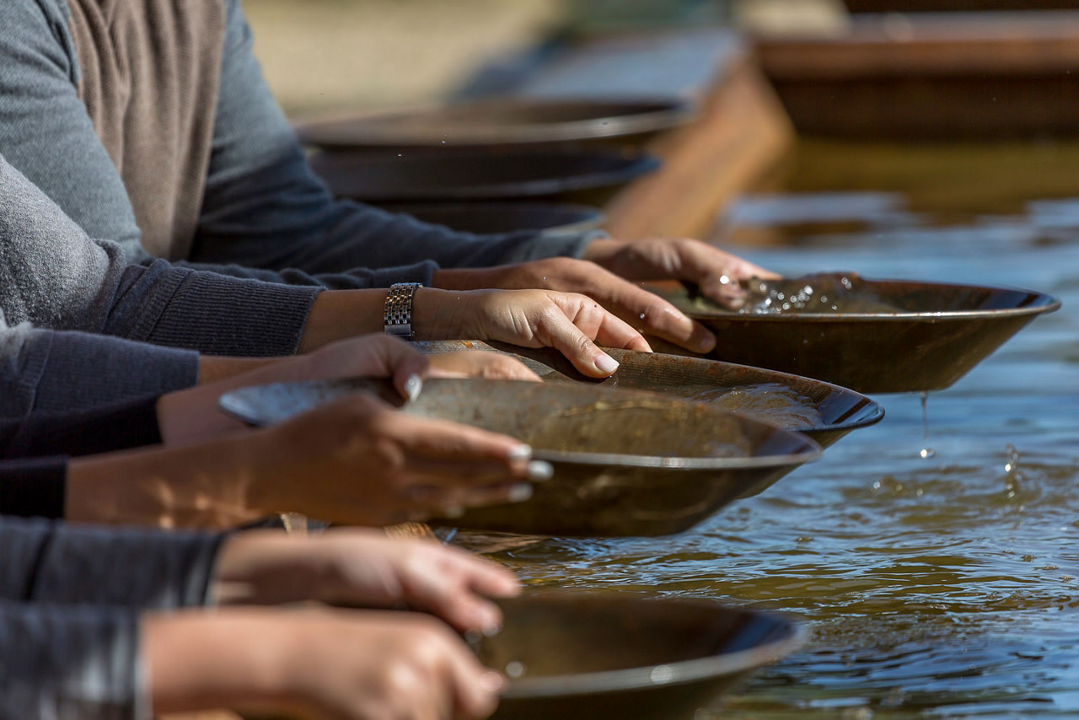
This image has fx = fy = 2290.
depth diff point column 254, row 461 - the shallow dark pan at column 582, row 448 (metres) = -0.21
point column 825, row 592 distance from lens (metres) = 1.68
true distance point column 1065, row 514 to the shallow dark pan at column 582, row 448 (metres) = 0.61
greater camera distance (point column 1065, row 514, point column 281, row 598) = point column 1065, row 514
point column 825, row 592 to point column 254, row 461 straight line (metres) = 0.59
